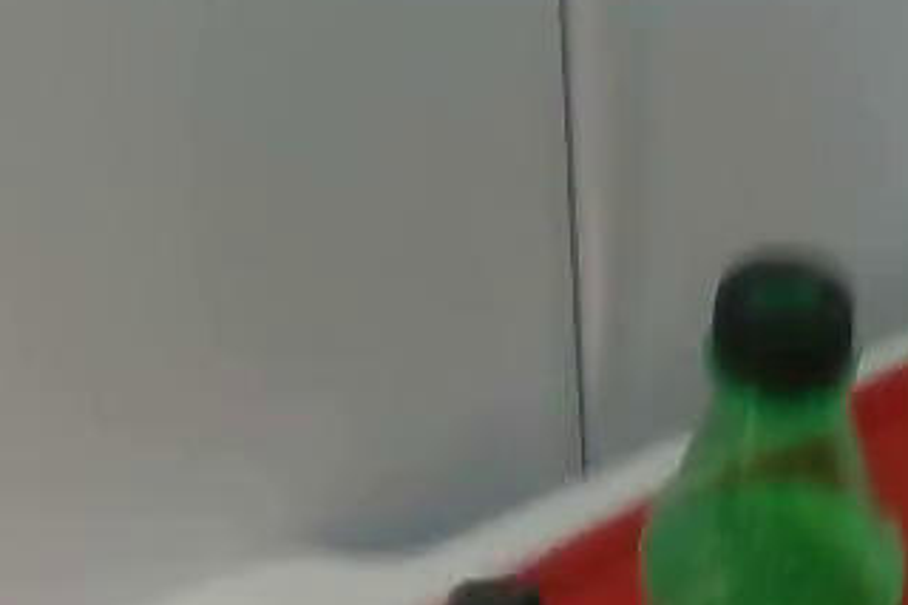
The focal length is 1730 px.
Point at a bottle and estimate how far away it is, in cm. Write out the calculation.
Position in the image: (770, 543)
Endpoints: (642, 560), (903, 560)
Size in pixels = 903 - 642 = 261 px
Real size ≈ 5.8 cm
Depth = focal length × real size / size in pixels = 1730 × 5.8 / 261 = 38.4 cm
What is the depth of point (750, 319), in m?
0.339
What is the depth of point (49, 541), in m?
0.552
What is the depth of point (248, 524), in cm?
59.8
